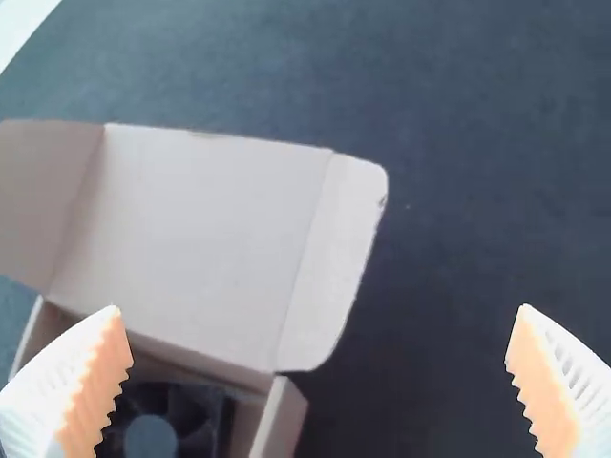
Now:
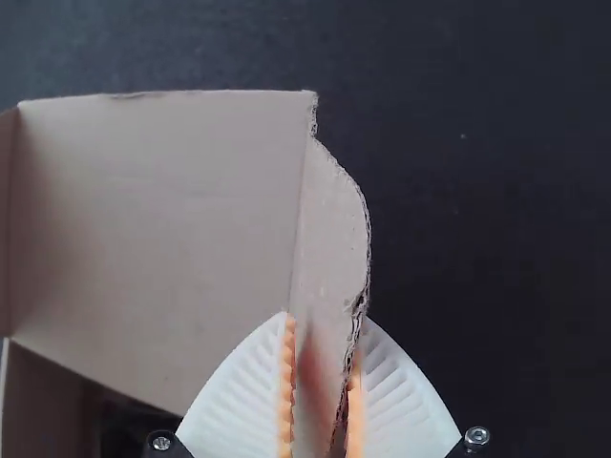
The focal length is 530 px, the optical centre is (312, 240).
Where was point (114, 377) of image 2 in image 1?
[145, 326]
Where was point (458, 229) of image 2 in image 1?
[398, 271]
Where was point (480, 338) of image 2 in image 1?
[410, 347]
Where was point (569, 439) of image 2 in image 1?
[481, 427]
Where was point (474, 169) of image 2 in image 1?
[413, 231]
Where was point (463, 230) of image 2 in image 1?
[401, 272]
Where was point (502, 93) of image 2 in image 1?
[440, 180]
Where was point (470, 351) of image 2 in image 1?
[402, 356]
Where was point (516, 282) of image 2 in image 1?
[438, 310]
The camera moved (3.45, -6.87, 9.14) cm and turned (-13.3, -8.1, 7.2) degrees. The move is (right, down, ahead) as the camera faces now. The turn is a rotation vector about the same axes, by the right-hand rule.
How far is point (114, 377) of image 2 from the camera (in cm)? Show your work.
Same point in image 1: (145, 326)
Lens distortion: too large to triangulate
Estimated depth ~ 20.5 cm
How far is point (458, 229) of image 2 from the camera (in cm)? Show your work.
Same point in image 1: (398, 271)
Lens distortion: small
Without the rotation = (398, 271) rotated by (13.3, 8.1, -7.2) degrees = (475, 129)
Disparity in y = 129 - 229 = -100 px
Pixels from centre = 129 - 240 = -111 px
Depth = (focal length * move down - pixels from centre * move ahead) / disparity = (530 * (-6.87) - (-111) * 9.14) / (-100) = (-3641.1 - (-1014.54)) / (-100) = -2626.56 / (-100) = 26.3 cm
